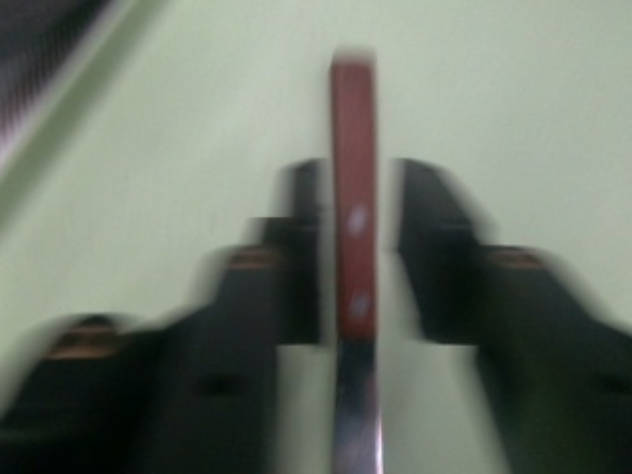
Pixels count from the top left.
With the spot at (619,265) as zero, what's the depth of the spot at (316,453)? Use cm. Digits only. -2.7
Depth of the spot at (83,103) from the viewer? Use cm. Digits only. 14.6
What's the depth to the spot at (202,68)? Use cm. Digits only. 15.3
